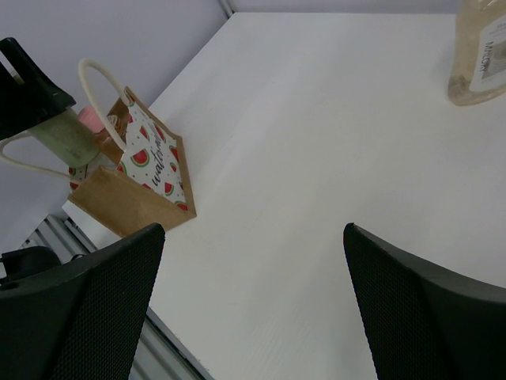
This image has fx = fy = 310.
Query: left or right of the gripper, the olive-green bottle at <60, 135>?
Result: Easy: left.
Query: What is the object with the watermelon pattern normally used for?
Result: Carrying things
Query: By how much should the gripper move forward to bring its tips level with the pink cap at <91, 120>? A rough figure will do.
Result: Estimated 0.29 m.
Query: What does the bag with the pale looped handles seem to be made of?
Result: Paper or thin card
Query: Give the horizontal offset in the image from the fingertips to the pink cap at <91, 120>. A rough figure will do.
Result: From here, 0.25 m to the left.
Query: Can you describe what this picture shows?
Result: Black gripper jaws hang over a mostly empty white table, with a handled bag holding a green item and a pink item on the left and part of a labelled tan item at the top right.
